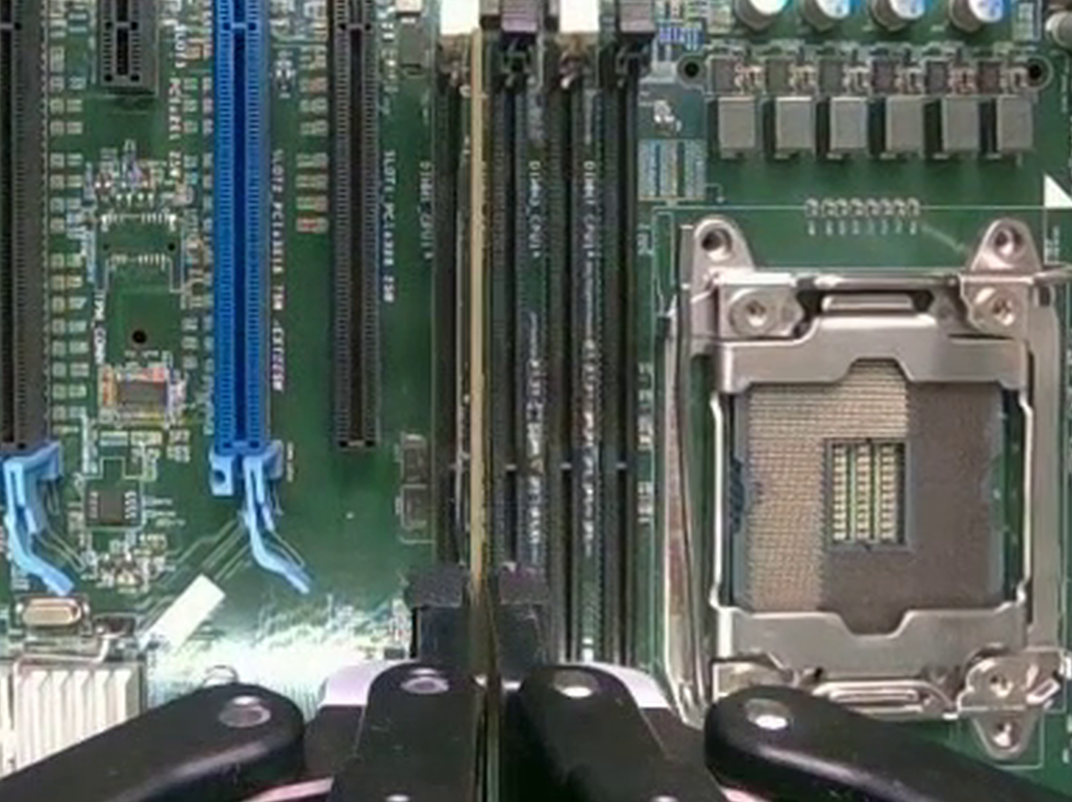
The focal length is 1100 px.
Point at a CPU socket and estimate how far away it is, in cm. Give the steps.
Pixel: (875, 410)
Endpoints: (664, 487), (1059, 487)
Span in pixels = 1059 - 664 = 395 px
True span ~ 7.6 cm
Depth = focal length * true span / span in pixels = 1100 * 7.6 / 395 = 21.2 cm
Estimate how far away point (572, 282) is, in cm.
20.2
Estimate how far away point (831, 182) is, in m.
0.20
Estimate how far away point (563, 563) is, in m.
0.20
